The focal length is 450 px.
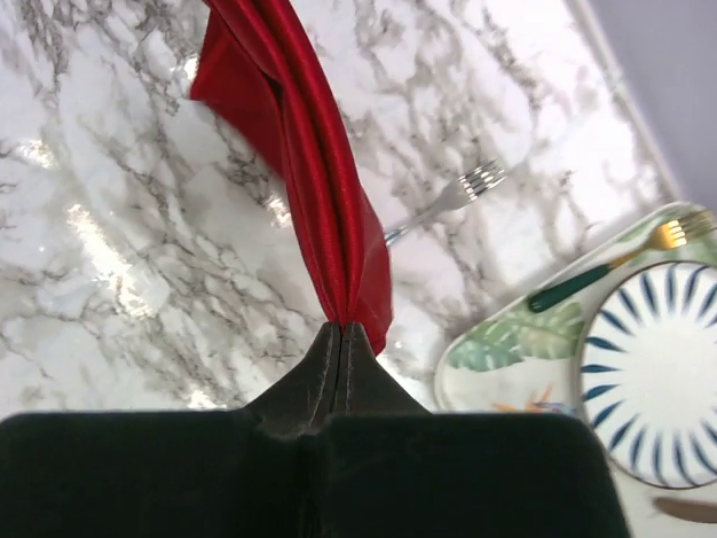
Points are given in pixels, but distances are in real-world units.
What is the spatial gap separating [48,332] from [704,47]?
0.558 m

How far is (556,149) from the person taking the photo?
16.04 inches

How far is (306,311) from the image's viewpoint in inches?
14.84

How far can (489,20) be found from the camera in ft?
1.310

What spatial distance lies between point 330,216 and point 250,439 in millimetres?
114

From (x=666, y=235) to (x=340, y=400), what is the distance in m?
0.439

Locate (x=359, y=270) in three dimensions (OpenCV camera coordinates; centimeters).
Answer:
(0.0, 0.0, 15.1)

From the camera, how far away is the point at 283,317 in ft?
1.229

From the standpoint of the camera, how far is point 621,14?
388 millimetres

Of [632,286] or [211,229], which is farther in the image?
[632,286]

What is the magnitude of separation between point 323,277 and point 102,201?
11.41 inches

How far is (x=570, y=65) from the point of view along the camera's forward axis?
1.345ft

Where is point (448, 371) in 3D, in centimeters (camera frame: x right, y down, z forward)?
(7.8, 8.9, 39.0)

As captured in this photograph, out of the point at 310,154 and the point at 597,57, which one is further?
the point at 597,57

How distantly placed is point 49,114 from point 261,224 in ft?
0.606

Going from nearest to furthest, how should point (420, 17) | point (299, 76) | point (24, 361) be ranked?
point (299, 76), point (24, 361), point (420, 17)

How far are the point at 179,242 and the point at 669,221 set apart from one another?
439mm

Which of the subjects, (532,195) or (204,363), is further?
(532,195)

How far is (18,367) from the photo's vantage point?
0.351m

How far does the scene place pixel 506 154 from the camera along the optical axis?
0.401 meters

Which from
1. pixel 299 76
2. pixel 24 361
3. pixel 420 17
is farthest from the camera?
pixel 420 17

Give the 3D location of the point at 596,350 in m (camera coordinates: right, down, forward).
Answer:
(0.214, 0.073, 0.400)

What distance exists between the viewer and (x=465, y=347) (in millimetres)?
392
